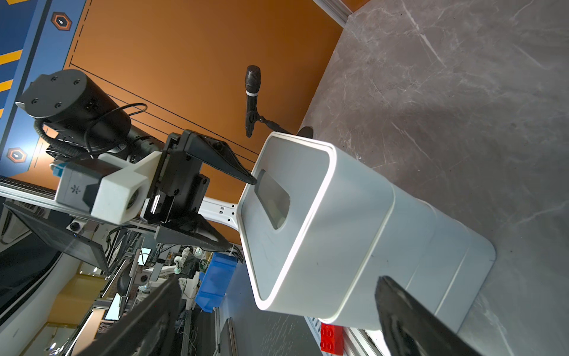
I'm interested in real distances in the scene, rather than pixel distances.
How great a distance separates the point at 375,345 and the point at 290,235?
0.911 ft

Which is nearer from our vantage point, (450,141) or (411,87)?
(450,141)

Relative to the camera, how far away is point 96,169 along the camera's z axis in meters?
0.147

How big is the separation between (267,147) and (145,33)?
0.666m

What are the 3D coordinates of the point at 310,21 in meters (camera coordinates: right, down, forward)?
(0.128, -0.564, 0.792)

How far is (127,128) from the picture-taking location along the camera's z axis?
0.765 feet

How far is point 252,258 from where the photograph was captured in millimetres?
192

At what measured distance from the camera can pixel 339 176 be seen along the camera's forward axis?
12.9 centimetres

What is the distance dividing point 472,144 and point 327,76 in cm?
58.4

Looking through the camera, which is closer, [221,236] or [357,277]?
[357,277]

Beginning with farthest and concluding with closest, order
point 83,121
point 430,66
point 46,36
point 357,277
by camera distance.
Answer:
point 46,36 > point 430,66 > point 83,121 > point 357,277

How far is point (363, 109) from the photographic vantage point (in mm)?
505

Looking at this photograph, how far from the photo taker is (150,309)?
0.231ft

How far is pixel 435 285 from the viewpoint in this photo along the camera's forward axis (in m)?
0.188

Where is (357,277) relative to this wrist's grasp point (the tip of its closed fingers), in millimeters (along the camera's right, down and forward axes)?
(60, 24, 58)

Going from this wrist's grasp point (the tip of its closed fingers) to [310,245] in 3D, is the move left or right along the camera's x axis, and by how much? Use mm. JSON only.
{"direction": "right", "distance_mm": 21}

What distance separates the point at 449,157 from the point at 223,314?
2.941ft

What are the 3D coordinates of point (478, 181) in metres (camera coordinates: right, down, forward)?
(0.256, 0.009, 0.255)

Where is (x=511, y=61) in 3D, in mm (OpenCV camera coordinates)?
(316, -141, 270)

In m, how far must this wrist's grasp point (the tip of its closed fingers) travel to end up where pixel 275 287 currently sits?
0.047

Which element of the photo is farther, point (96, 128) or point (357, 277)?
point (96, 128)

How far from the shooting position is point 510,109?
25.3 centimetres

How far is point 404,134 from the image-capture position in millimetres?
375

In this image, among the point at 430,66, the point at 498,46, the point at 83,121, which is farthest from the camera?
the point at 430,66

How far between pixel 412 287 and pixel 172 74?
808mm

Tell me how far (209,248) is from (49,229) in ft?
2.382

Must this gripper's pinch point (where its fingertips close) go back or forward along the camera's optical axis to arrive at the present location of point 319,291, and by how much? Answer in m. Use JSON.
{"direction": "forward", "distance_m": 0.051}
